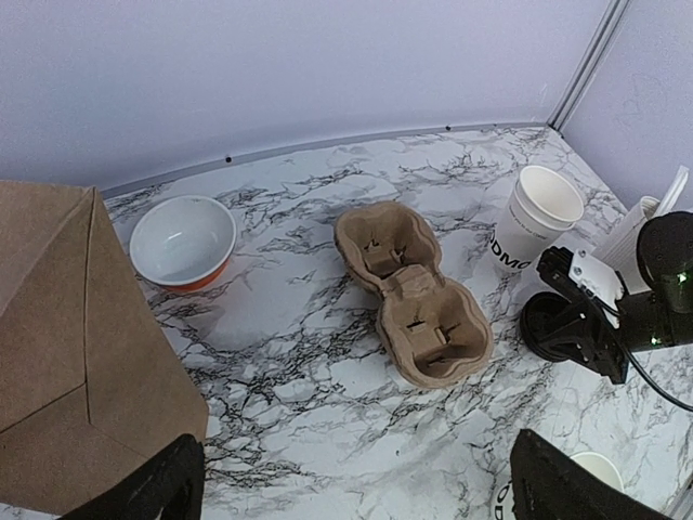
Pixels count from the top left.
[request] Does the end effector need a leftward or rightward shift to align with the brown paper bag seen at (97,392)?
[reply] Left.
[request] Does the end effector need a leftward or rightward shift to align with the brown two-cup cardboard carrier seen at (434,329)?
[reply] Right.
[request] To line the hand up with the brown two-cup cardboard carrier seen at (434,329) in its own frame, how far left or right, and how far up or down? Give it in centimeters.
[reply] Right: 8.5 cm and down: 13.1 cm.
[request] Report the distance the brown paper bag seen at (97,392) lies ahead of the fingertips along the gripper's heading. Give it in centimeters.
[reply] About 3.3 cm.
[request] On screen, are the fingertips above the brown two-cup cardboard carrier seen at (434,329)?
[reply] No.
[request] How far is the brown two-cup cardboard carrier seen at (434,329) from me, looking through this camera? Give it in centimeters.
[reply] About 37.9 cm.
